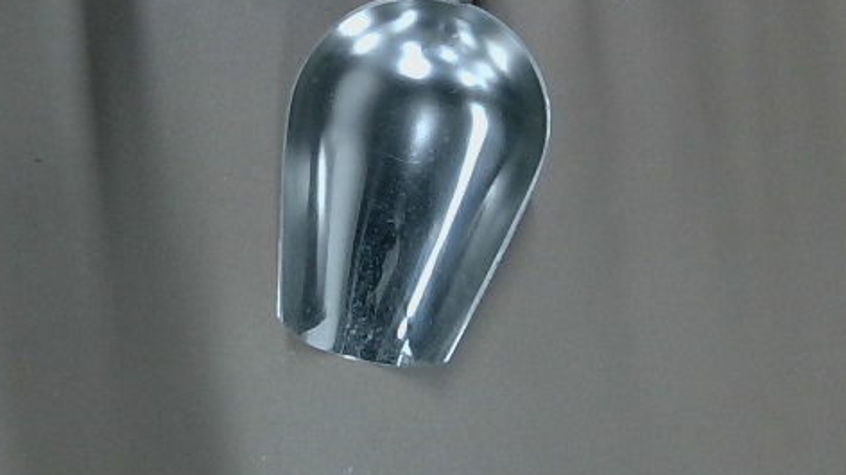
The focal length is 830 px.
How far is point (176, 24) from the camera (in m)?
0.346
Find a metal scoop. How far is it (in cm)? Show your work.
Location: (418, 113)
Edges: (316, 48), (539, 75)
Apparent size = √((539 − 316)² + (75 − 48)²) = 225 px
True size ≈ 8.2 cm
Depth = focal length × true size ÷ apparent size = 830 × 8.2 ÷ 225 = 30.2 cm
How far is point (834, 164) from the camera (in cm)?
34.6
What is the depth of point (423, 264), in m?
0.319
